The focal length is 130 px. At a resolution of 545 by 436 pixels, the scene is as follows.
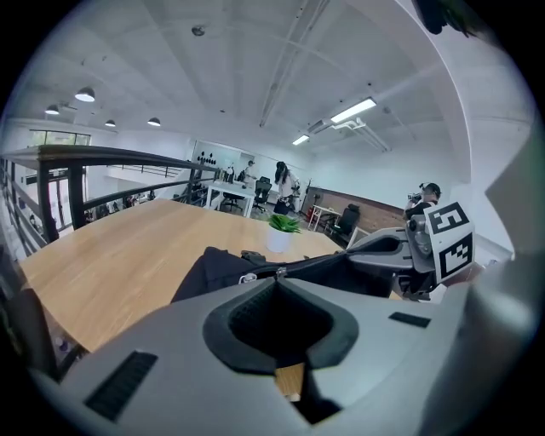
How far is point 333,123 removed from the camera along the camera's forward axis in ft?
8.05

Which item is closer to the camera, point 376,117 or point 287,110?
point 376,117

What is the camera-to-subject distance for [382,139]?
2.35 m

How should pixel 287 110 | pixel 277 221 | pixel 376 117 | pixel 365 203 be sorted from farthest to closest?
pixel 287 110, pixel 365 203, pixel 376 117, pixel 277 221

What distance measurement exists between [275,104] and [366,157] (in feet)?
10.02

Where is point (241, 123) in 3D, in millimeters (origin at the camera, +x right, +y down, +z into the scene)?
(-1347, -3978, 4754)

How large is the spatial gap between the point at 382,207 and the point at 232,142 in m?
5.87

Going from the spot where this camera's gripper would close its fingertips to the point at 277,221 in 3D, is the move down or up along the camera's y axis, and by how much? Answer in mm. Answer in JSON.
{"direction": "up", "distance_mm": 33}

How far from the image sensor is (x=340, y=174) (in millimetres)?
3844

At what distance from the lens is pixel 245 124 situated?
4.81 metres

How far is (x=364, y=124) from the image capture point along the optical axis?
192.3 centimetres

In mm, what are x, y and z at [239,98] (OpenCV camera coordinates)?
(-1050, -3755, 3166)

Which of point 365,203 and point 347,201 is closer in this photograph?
point 365,203

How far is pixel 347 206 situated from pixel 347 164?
1.38m

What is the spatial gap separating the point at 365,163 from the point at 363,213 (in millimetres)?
1424

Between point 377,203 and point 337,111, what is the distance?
243.3cm

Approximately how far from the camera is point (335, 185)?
13.040 feet

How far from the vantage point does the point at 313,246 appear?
667 mm

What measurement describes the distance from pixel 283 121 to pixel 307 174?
2.46m

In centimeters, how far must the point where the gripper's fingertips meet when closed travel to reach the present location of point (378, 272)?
15.2

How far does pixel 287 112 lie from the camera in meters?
3.48

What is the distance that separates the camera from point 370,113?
1.95 meters

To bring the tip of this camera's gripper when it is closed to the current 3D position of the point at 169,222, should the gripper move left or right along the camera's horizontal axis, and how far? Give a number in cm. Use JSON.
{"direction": "left", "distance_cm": 42.9}

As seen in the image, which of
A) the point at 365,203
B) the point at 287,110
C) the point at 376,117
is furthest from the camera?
the point at 287,110

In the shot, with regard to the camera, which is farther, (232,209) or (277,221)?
(232,209)

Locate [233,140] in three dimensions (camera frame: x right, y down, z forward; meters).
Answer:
(-1.705, -3.338, 5.019)

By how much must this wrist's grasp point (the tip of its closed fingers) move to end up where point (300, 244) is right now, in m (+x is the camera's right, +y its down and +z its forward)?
(0.131, 0.093, 0.527)
